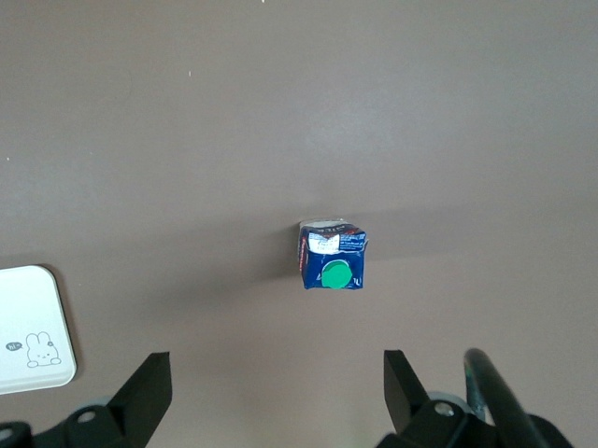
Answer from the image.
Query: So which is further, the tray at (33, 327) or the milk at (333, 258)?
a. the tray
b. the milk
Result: a
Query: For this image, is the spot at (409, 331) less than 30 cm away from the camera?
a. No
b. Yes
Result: a
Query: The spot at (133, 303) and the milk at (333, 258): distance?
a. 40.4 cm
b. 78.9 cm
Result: a
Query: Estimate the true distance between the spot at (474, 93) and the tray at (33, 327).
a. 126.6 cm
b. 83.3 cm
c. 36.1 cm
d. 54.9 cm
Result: b
